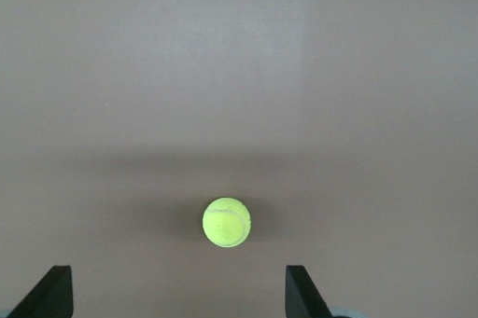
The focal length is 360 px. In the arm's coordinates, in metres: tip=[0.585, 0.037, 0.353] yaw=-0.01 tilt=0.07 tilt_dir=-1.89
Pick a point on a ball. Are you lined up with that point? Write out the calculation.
Ball: at (228, 219)
Spot straight below the gripper: (200, 140)
Offset right in the image: about 0.035 m
Offset up in the image: about -0.097 m
Image right, in the arm's axes = (cos(yaw), sin(yaw)) = (cos(-0.01), sin(-0.01)) = (1.000, -0.010)
Image up, in the arm's axes = (-sin(yaw), cos(yaw)) = (0.010, 1.000)
Move = offset right * image right + offset up * image up = 0.035 * (1.000, -0.010) + (-0.097) * (0.010, 1.000) = (0.034, -0.097) m
New position = tip + move = (0.585, 0.037) + (0.034, -0.097) = (0.619, -0.060) m
Distance to move = sqrt(0.034^2 + (-0.097)^2) = 0.103 m
Lined up (within 0.02 m)? 0.103 >= 0.02, so no
